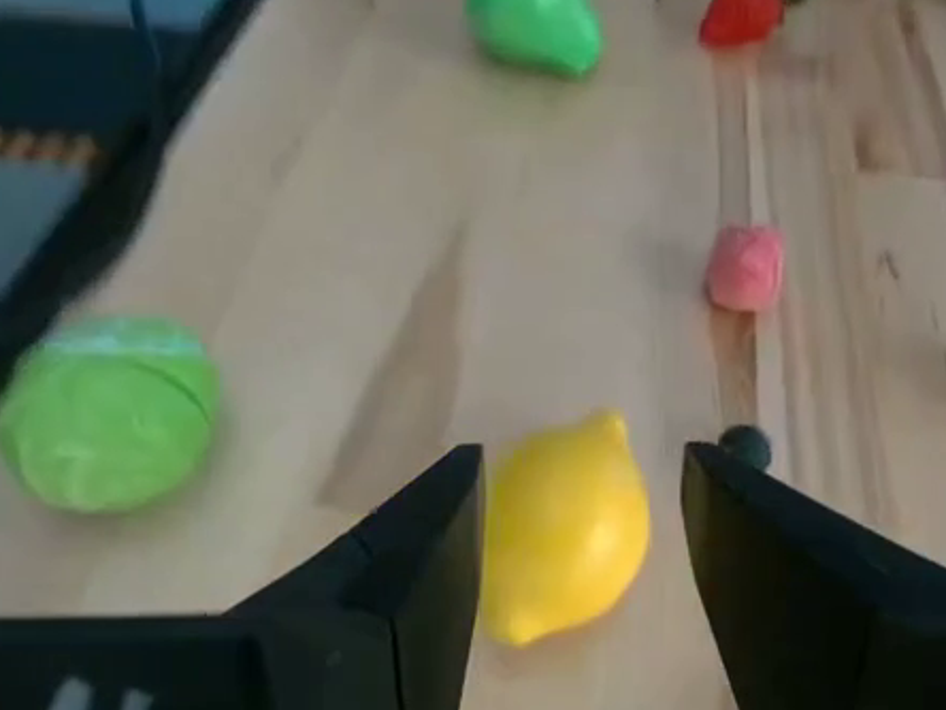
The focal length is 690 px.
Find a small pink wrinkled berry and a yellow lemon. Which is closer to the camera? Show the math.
Small pink wrinkled berry: at (748, 248), depth ≈ 22.2 cm
Yellow lemon: at (567, 510), depth ≈ 15.7 cm
Comparison: 15.7 < 22.2
Closer to the camera: yellow lemon
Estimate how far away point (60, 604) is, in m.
0.18
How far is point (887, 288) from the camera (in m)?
0.24
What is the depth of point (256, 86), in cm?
29.4
